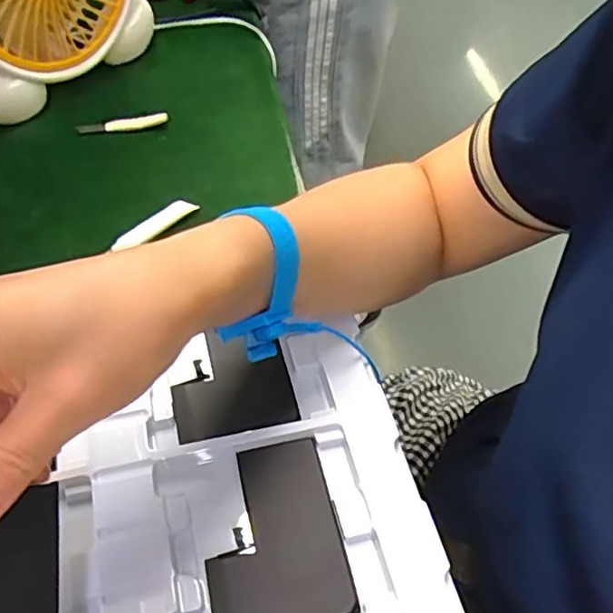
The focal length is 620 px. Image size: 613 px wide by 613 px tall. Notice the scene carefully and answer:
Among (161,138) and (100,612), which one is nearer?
(100,612)

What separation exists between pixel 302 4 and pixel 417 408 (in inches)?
23.72

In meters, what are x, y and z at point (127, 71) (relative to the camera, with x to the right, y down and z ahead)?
(-0.193, -0.248, 0.678)

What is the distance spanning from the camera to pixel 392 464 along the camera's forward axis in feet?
1.016

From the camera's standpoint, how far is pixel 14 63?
22.80 inches

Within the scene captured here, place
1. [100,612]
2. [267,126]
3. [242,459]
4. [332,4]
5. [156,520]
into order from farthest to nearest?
[332,4]
[267,126]
[242,459]
[156,520]
[100,612]

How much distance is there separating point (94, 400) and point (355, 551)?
0.155m

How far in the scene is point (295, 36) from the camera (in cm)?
92.2

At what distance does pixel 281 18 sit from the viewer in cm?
89.8

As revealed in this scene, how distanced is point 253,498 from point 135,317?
0.136 meters

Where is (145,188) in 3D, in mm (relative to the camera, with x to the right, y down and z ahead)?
(-145, -104, 558)

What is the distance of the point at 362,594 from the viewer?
0.904ft

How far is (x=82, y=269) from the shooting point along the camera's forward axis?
0.213 metres

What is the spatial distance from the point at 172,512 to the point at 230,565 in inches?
1.50

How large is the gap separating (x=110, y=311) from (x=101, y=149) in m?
0.429

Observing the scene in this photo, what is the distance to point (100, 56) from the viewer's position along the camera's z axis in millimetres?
652

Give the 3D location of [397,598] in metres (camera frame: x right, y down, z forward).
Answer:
(0.040, 0.130, 0.267)

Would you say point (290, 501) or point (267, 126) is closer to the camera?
point (290, 501)

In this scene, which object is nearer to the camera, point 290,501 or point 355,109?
point 290,501

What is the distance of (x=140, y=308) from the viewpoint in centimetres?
21.4

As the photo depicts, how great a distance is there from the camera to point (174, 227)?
527 millimetres

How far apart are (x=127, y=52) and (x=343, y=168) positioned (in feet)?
1.651

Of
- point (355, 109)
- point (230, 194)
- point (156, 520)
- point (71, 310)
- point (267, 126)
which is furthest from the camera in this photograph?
point (355, 109)
